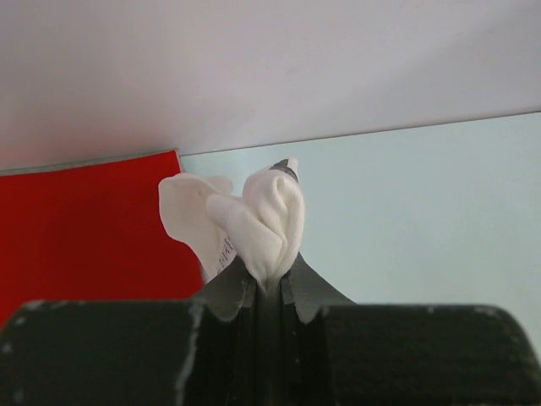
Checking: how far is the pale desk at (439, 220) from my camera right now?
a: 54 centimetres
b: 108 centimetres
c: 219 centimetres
a

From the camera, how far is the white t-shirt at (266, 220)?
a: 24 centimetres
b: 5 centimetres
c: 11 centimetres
c

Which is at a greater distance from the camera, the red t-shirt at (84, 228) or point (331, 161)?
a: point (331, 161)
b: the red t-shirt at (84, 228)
a

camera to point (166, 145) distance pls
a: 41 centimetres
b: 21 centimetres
a

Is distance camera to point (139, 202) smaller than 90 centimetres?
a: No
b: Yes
b

